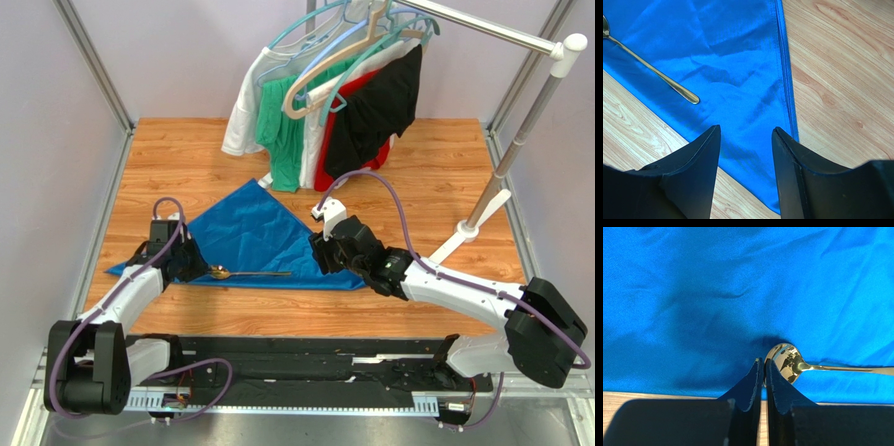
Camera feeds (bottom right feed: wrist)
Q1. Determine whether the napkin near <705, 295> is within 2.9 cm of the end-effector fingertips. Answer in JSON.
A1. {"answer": false}

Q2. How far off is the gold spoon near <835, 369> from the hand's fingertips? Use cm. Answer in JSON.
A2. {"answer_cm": 9.1}

